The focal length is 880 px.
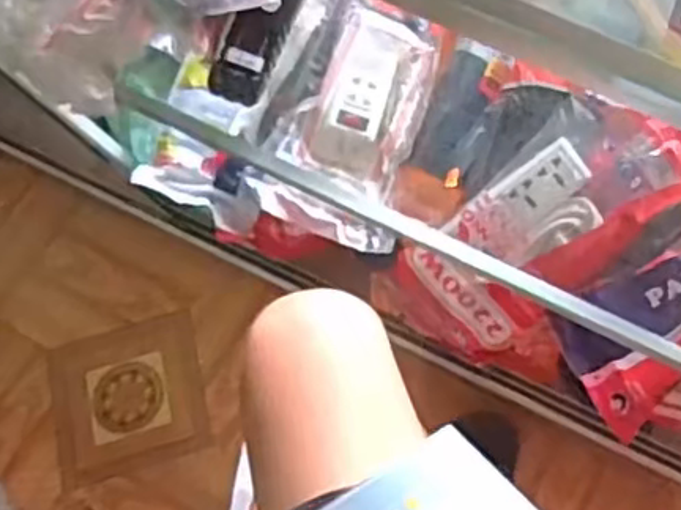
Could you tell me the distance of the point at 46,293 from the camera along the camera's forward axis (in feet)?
3.976

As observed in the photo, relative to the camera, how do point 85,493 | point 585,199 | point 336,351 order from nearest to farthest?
point 336,351 < point 585,199 < point 85,493

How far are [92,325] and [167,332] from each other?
10.5 centimetres

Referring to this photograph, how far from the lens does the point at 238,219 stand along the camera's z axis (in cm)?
100.1

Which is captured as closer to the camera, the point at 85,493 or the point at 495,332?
the point at 495,332

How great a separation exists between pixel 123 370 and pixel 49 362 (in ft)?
0.273

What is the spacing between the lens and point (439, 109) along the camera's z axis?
36.48 inches

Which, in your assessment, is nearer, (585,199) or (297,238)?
(585,199)

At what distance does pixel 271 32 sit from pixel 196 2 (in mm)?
57

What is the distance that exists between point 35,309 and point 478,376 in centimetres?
56.1

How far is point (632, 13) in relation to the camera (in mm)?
938

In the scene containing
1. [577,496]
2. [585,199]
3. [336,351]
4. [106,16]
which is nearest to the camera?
[336,351]

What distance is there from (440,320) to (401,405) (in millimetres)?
340

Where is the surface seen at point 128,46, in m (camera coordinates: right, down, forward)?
(-0.152, -0.159, 0.708)

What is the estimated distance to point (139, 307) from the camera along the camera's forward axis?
117.5 cm

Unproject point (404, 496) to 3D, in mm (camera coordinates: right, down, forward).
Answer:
(32, 109, 418)

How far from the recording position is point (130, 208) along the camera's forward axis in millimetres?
1133

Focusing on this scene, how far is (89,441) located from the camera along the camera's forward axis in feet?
3.692

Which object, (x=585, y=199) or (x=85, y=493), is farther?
(x=85, y=493)

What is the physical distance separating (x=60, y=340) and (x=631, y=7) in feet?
2.577

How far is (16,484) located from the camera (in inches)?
44.06

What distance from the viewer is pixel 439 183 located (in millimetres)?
920

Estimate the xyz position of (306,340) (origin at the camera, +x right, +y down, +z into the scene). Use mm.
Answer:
(-17, 53, 597)
